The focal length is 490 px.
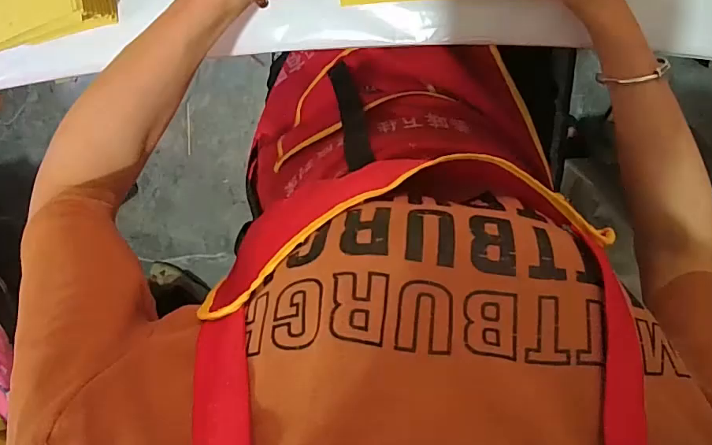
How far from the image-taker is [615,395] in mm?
164

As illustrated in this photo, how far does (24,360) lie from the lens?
0.179 metres

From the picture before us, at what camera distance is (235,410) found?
0.570 ft

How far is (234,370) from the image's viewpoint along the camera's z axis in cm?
18.8

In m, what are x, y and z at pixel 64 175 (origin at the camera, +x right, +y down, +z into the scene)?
(-0.192, -0.028, 0.277)

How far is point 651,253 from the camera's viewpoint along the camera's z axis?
12.10 inches

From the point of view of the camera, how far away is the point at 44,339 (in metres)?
0.187

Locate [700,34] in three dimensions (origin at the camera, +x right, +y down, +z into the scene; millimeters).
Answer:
(317, -162, 333)

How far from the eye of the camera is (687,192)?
28.8 cm

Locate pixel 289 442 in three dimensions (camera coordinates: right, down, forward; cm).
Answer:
(-2.2, 7.7, 15.6)

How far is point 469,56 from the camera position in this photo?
460 millimetres

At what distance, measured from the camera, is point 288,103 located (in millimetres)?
627
